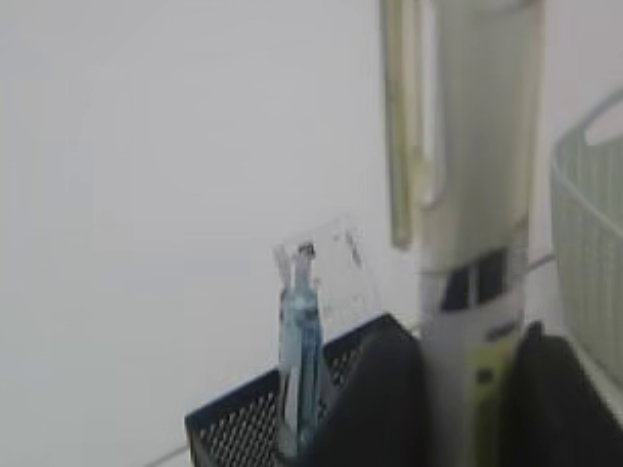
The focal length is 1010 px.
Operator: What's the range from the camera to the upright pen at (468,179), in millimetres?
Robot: 92 mm
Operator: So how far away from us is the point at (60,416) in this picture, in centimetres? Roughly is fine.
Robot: 46 cm
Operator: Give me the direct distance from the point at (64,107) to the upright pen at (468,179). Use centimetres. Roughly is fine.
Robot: 59 cm
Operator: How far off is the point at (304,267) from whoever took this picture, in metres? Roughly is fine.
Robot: 0.31 m
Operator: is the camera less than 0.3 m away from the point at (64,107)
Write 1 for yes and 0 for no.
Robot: 0
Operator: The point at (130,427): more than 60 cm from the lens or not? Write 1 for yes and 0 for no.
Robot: 0
